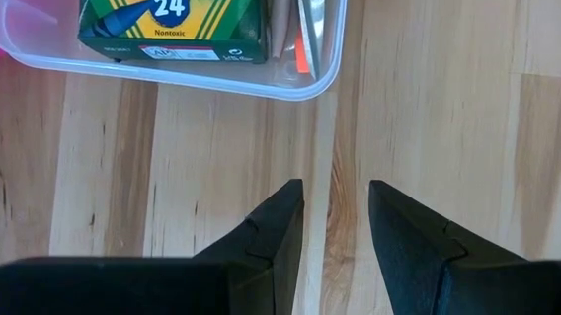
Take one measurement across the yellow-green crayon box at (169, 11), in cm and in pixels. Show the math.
Real size ≈ 7.0 cm
Endpoints: (80, 11), (264, 11)
Size in pixels = 264 − 80 = 184 px
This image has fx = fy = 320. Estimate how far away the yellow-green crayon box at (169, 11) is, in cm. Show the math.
Depth = focal length × real size ÷ size in pixels = 320 × 7.0 ÷ 184 = 12.2 cm
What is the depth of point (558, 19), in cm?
16.7
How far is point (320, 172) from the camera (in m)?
0.159
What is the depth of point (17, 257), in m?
0.151
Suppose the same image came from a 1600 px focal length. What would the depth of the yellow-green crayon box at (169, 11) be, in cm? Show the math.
Depth = focal length × real size ÷ size in pixels = 1600 × 7.0 ÷ 184 = 60.9 cm
